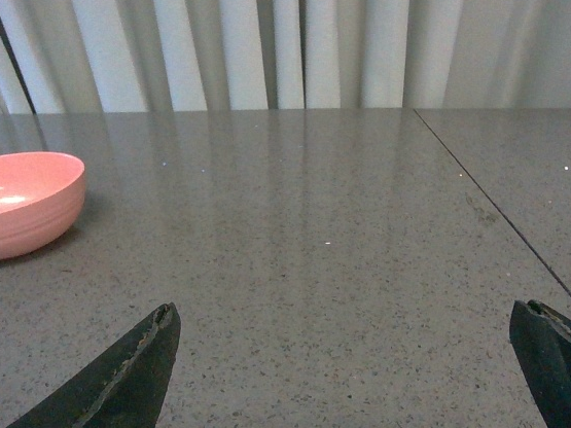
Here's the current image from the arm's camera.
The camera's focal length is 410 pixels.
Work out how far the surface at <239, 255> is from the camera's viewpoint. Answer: Approx. 33.7 cm
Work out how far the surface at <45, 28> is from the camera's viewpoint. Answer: Approx. 70.0 cm
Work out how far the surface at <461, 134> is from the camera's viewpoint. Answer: Approx. 58.3 cm
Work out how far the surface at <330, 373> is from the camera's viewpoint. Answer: Approx. 23.1 cm
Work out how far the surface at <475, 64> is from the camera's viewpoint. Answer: Approx. 69.5 cm
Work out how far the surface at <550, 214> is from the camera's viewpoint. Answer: Approx. 38.0 cm
